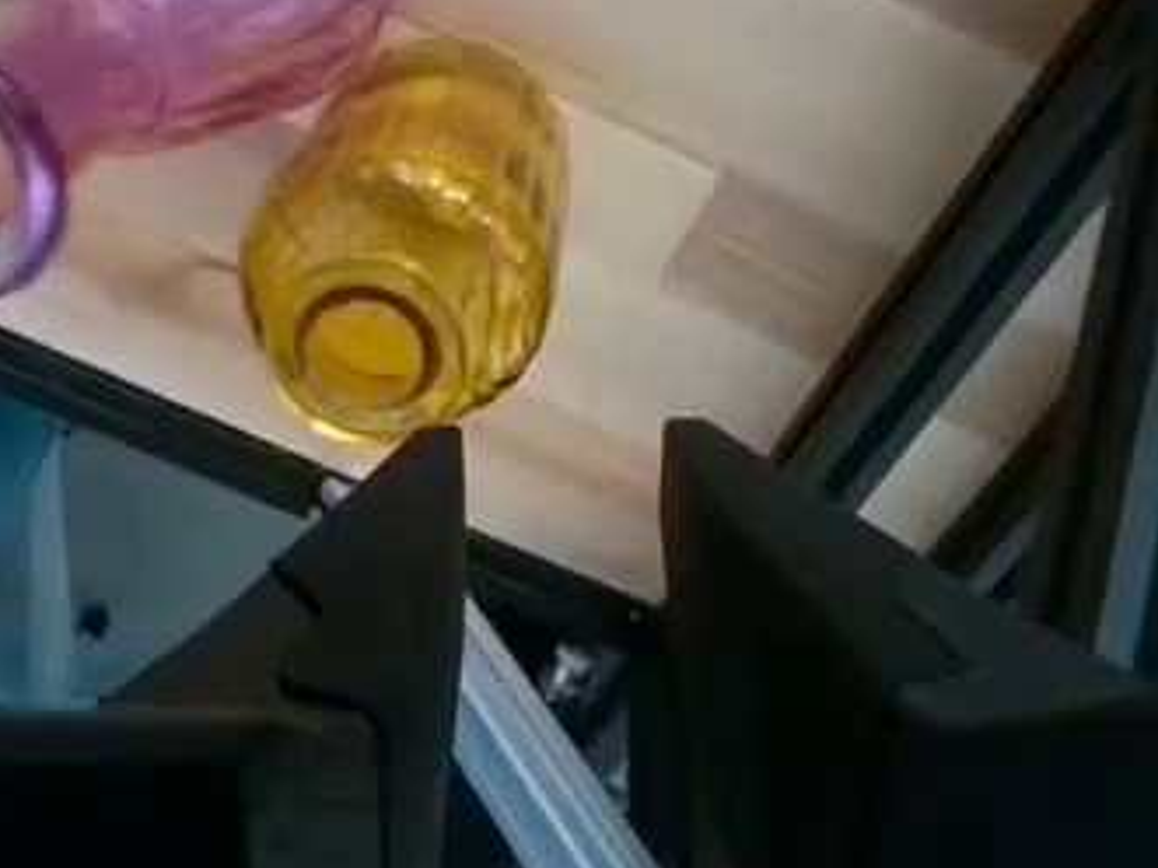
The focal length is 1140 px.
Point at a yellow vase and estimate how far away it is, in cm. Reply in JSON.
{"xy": [404, 253], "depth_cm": 19.7}
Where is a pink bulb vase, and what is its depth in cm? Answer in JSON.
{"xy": [127, 12], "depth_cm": 17.5}
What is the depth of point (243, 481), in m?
0.333
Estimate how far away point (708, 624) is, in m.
0.087
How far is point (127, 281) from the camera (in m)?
0.313
